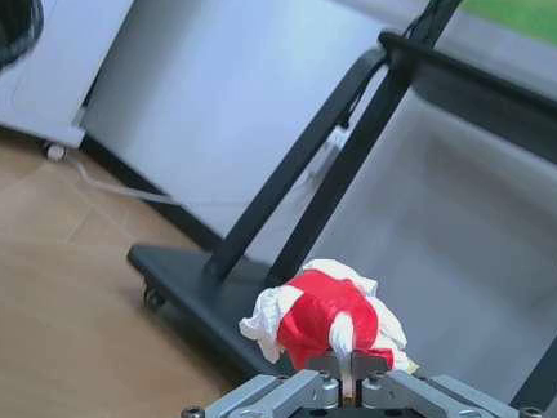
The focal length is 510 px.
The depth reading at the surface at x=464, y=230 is 99.6 centimetres.
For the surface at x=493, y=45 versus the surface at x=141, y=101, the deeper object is the surface at x=141, y=101.
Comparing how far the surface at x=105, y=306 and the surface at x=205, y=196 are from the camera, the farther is the surface at x=205, y=196.
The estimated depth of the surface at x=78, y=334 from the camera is 66.8 centimetres.
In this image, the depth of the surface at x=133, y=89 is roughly 152.3 centimetres.
